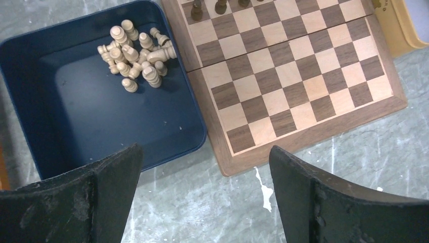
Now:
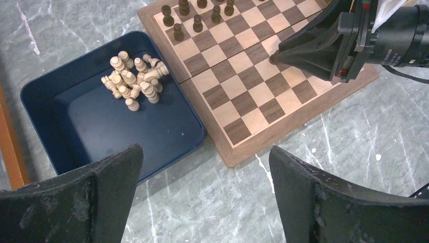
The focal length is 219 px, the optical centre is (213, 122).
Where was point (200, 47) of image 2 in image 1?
[219, 33]
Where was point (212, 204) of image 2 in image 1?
[198, 207]
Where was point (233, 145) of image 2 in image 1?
[233, 152]
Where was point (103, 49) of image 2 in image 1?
[105, 13]
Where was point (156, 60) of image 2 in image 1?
[165, 38]
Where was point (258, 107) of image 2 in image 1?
[269, 116]
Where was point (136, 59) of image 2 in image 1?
[141, 34]
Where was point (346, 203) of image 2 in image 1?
on the gripper
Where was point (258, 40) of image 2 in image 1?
[286, 38]
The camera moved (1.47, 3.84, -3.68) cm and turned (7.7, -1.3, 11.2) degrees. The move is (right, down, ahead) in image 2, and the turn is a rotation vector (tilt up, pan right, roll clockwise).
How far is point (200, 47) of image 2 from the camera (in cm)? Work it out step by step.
Same point in image 1: (219, 33)
Lens distortion: small
Corrected for the turn = (219, 33) rotated by (-7.7, 1.3, -11.2) degrees = (210, 66)
Disparity in y = 66 - 47 = 19 px
Pixels from centre = 66 - 122 = -56 px
Depth = (focal length · move down - pixels from centre · move ahead) / disparity = (219 · 3.84 - (-56) · (-3.68)) / 19 = (840.96 - 206.08) / 19 = 634.88 / 19 = 33.4 cm
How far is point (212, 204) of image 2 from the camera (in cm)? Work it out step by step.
Same point in image 1: (198, 207)
Lens distortion: small
Corrected for the turn = (198, 207) rotated by (-7.7, 1.3, -11.2) degrees = (223, 244)
Disparity in y = 244 - 204 = 40 px
Pixels from centre = 244 - 122 = 122 px
Depth = (focal length · move down - pixels from centre · move ahead) / disparity = (219 · 3.84 - 122 · (-3.68)) / 40 = (840.96 - (-448.96)) / 40 = 1289.92 / 40 = 32.2 cm
